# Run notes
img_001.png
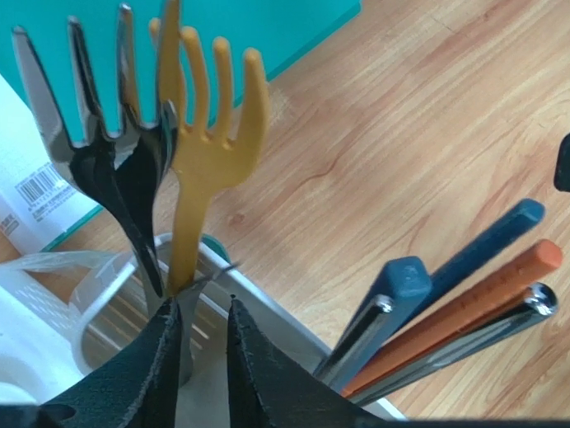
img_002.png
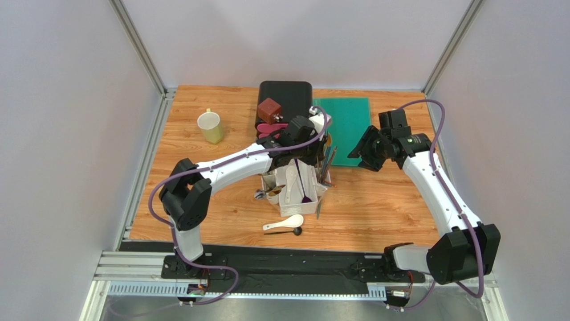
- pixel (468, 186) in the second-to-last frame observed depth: 0.348 m
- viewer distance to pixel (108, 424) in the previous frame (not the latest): 0.066 m
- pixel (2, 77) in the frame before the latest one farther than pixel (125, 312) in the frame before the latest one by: 0.103 m
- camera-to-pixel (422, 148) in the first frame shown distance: 0.338 m
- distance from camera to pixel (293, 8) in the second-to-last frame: 0.294 m
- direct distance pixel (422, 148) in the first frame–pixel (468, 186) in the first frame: 0.039 m
